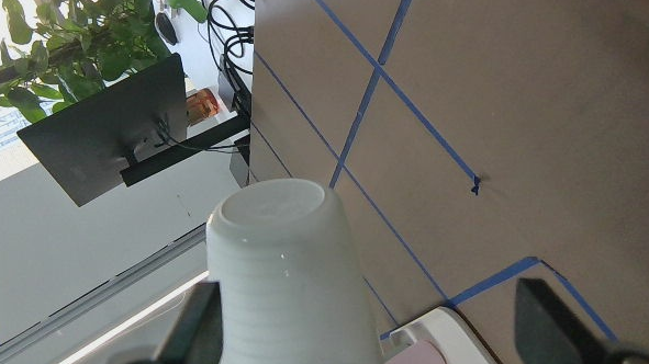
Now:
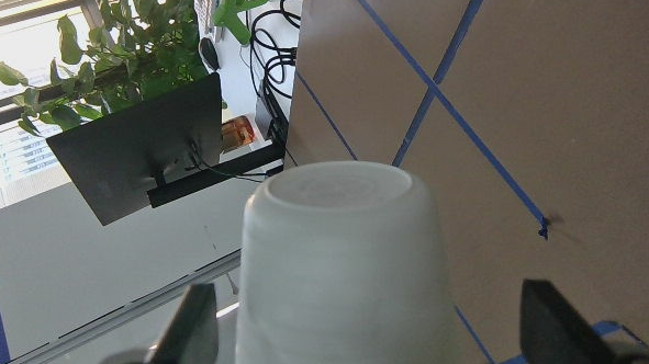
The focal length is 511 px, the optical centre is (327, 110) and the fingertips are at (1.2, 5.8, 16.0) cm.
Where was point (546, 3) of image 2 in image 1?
[463, 2]
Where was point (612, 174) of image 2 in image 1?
[523, 141]
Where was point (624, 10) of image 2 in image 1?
[522, 11]
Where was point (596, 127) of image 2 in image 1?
[509, 103]
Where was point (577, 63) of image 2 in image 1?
[490, 51]
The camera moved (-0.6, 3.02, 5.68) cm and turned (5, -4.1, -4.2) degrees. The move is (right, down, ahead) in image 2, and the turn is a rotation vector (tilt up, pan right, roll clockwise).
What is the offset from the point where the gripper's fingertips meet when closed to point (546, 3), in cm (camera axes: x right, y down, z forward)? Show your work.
Same point in image 1: (463, 2)
Lens distortion: small
With the camera's turn undone = (463, 2) rotated by (-5, 4.1, 4.2) degrees = (507, 58)
Disparity in y = 58 − 3 = 55 px
Pixels from centre = 58 − 110 = -52 px
Depth = (focal length × move down − pixels from centre × move ahead) / disparity = (511 × 3.02 − (-52) × 5.68) / 55 = (1543.22 − (-295.36)) / 55 = 1838.58 / 55 = 33.4 cm
Right of the camera = (x − centre x) × depth / focal length = (546 − 327) × 33.4 / 511 = 14.3 cm
Down from the camera = (y − centre y) × depth / focal length = (3 − 110) × 33.4 / 511 = -7.0 cm
Offset = (right, down, depth) − fingertips = (14.3, -7.0, 33.4) − (1.2, 5.8, 16.0) = (13.1, -12.8, 17.4) cm
Between the fingers? no
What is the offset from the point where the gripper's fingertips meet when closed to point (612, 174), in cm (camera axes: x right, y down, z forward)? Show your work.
Same point in image 1: (523, 141)
Lens distortion: small
With the camera's turn undone = (523, 141) rotated by (-5, 4.1, 4.2) degrees = (564, 204)
Disparity in x = 564 − 612 = -48 px
Pixels from centre = 564 − 327 = 237 px
Depth = (focal length × move right − pixels from centre × move ahead) / disparity = (511 × (-0.6) − 237 × 5.68) / (-48) = (-306.6 − 1346.16) / (-48) = -1652.76 / (-48) = 34.4 cm
Right of the camera = (x − centre x) × depth / focal length = (612 − 327) × 34.4 / 511 = 19.2 cm
Down from the camera = (y − centre y) × depth / focal length = (174 − 110) × 34.4 / 511 = 4.3 cm
Offset = (right, down, depth) − fingertips = (19.2, 4.3, 34.4) − (1.2, 5.8, 16.0) = (18.0, -1.5, 18.4) cm
Between the fingers? no
